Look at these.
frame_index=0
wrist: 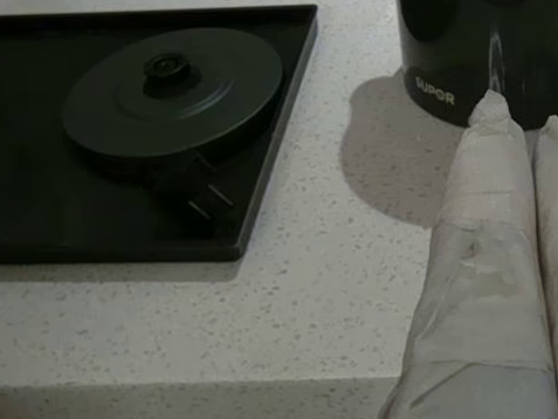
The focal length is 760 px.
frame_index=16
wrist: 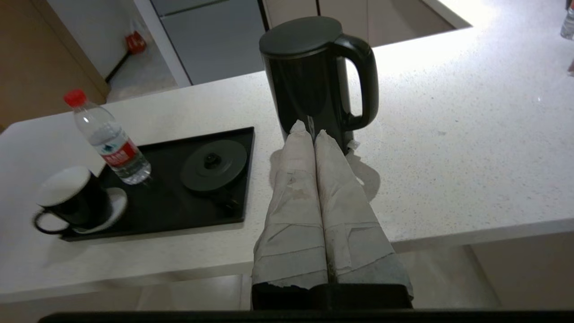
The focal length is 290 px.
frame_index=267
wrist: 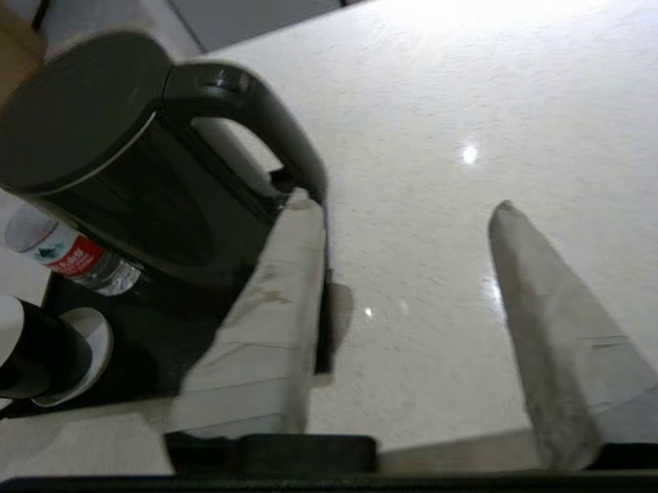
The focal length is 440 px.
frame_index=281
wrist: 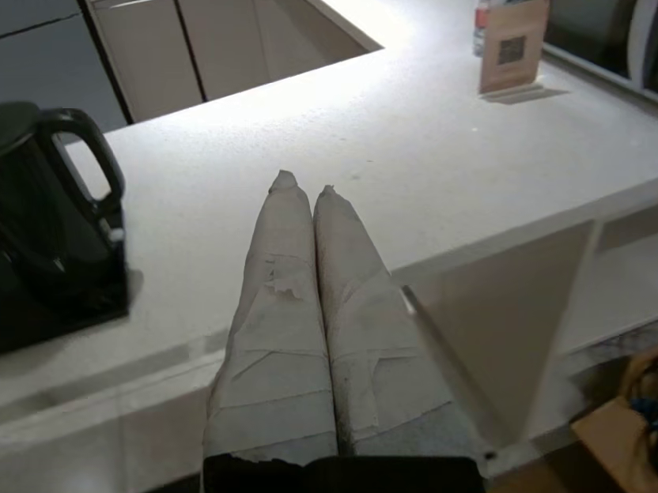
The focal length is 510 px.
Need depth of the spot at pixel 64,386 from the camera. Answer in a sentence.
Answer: The depth is 573 mm.
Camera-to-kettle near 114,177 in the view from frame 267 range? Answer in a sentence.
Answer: It's about 267 mm away.
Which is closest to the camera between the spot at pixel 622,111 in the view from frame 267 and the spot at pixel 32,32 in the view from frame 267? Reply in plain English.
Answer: Looks like the spot at pixel 622,111 in the view from frame 267.
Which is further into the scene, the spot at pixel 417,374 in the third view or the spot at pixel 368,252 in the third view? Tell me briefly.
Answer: the spot at pixel 368,252 in the third view
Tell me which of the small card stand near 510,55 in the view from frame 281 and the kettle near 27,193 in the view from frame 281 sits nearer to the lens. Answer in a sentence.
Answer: The kettle is in front.
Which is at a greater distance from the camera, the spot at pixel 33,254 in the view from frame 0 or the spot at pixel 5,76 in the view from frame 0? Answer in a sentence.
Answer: The spot at pixel 5,76 in the view from frame 0 is more distant.
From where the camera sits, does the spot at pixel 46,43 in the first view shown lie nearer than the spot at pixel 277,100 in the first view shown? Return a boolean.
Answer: false
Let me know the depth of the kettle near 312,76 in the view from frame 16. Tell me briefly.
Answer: 378 mm, roughly.
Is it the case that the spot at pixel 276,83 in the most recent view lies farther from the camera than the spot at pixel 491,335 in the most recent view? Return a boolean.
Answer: false
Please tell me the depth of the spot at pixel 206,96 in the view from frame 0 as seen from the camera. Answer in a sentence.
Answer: That's 474 mm.
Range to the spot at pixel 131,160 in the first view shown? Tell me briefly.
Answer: Somewhere near 452 mm.
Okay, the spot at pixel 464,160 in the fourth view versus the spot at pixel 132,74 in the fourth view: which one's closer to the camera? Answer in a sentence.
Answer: The closer one is the spot at pixel 464,160 in the fourth view.
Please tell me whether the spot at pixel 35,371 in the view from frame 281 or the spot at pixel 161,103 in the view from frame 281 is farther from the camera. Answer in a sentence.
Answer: The spot at pixel 161,103 in the view from frame 281 is further away.
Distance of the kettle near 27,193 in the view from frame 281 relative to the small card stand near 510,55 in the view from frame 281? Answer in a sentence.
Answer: I get 778 mm.
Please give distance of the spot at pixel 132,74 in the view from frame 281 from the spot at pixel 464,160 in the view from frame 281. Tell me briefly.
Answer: Just about 1651 mm.
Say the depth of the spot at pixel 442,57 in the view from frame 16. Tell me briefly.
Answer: 686 mm.
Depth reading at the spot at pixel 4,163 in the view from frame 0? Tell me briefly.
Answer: Roughly 490 mm.
